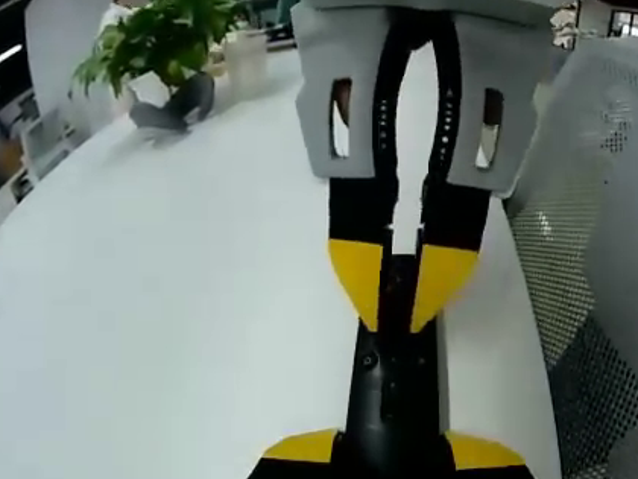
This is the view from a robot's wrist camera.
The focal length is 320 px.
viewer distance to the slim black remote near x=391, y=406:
11.5 cm
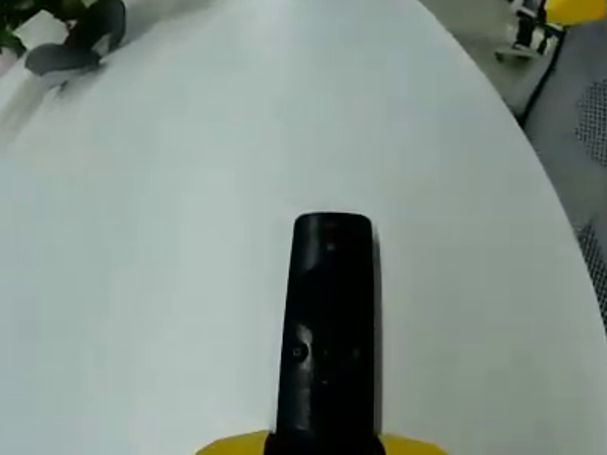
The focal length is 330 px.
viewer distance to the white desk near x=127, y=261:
16.8 cm
